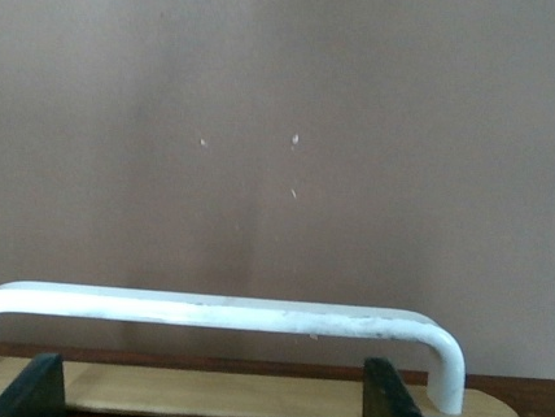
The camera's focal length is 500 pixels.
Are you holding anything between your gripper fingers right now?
No, I don't appear to be holding anything between my fingers.
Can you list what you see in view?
I see a white bar-shaped handle, a brownish-grey surface with small pale chips, a light wood-coloured piece and two dark gripper fingertips.
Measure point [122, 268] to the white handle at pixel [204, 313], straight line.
~150 mm
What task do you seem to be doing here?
I seem to be reaching for a handle, perhaps to open or close something.
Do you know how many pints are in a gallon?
Eight pints.
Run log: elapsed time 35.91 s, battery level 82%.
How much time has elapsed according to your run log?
The elapsed time is 35.91 s.
